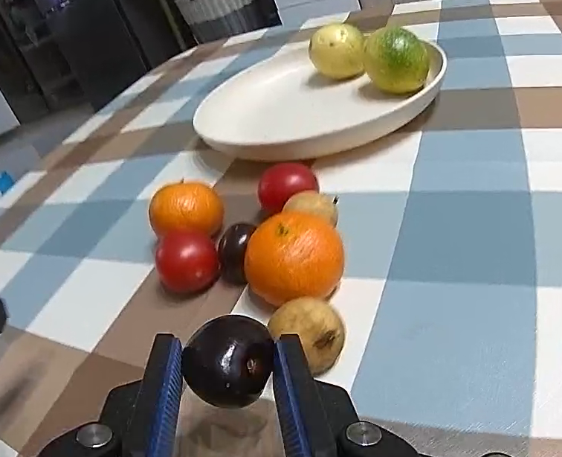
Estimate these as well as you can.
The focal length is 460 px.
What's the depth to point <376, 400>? Approx. 0.150 metres.
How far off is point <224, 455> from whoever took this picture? Approx. 0.149 metres.
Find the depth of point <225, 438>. Approx. 0.155 metres.
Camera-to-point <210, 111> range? Approx. 0.365 metres.
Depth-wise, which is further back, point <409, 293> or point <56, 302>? Point <56, 302>.
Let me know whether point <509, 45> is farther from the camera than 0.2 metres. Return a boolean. True
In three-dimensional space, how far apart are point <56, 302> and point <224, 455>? Approx. 0.164 metres.
